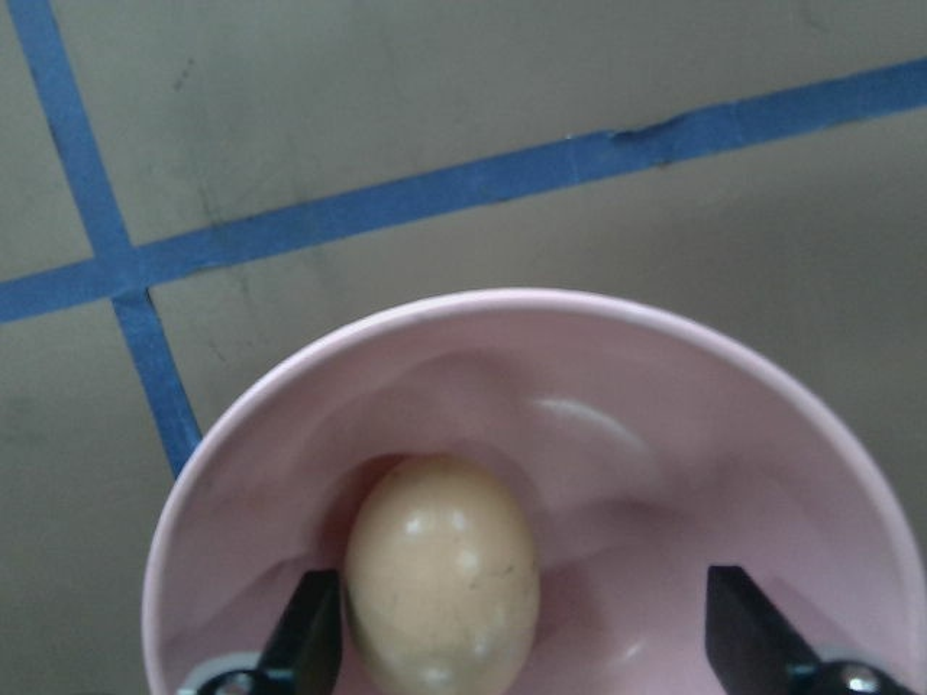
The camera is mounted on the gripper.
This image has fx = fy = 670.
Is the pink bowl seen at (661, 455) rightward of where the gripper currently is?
yes
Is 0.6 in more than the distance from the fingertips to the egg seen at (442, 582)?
no
